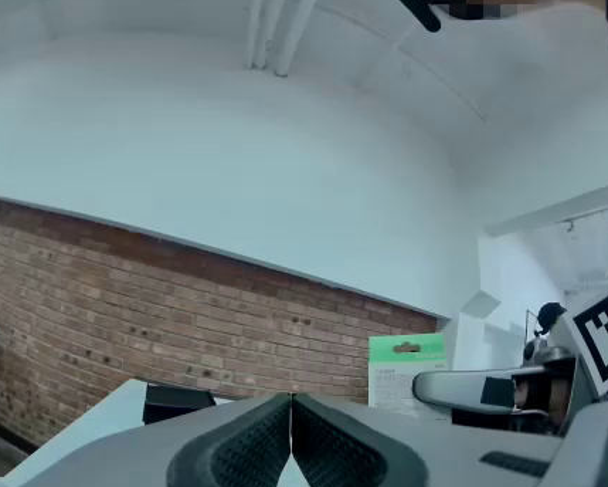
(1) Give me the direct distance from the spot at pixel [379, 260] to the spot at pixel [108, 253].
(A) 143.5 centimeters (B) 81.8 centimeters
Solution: A
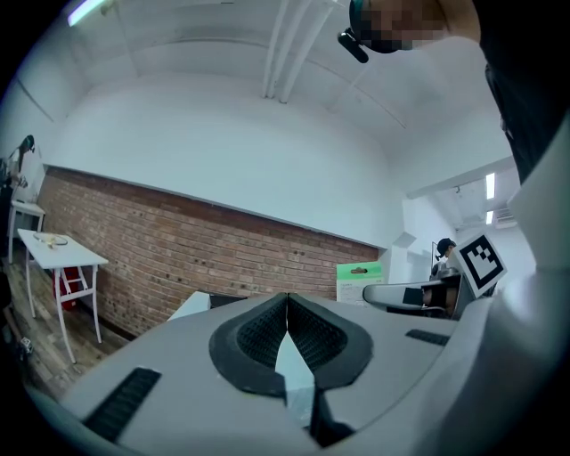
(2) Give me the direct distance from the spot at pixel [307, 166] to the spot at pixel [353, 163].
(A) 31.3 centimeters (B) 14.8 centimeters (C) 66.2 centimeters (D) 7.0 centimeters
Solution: C
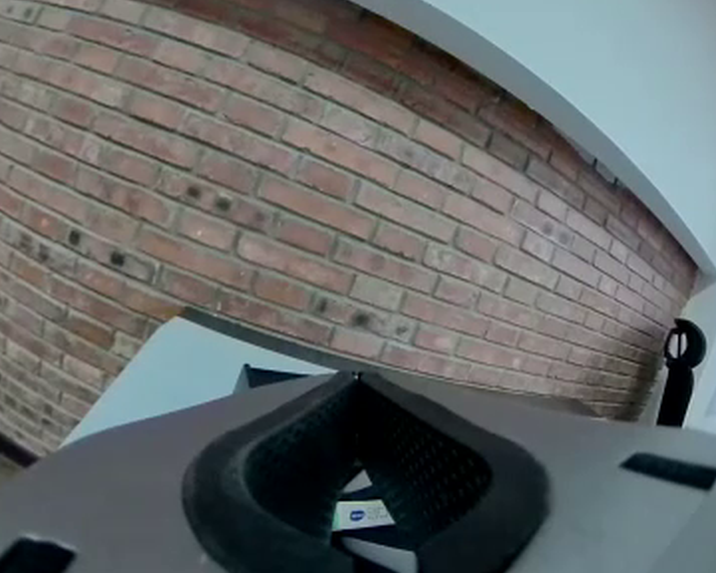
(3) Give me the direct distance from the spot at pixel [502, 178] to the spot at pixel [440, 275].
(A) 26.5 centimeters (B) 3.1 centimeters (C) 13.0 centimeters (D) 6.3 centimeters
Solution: A
